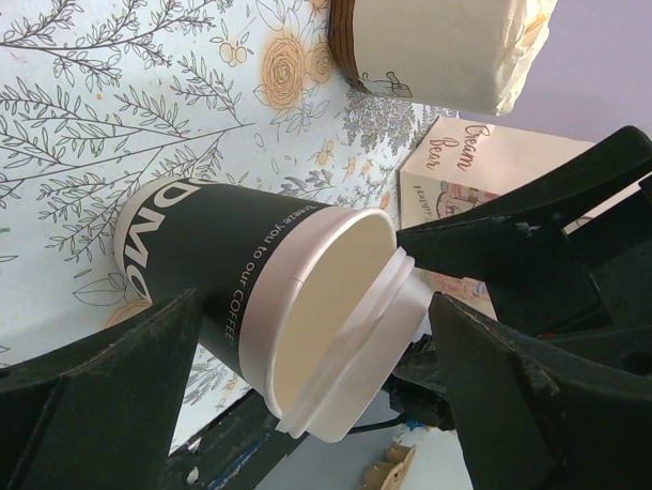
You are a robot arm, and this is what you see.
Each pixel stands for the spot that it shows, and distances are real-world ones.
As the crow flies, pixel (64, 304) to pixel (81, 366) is 12.4 cm.
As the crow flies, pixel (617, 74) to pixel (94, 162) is 57.0 cm.
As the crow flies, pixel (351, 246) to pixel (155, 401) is 7.7 cm.
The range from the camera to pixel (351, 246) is 14.6 cm.
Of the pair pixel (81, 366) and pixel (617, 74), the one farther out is pixel (617, 74).
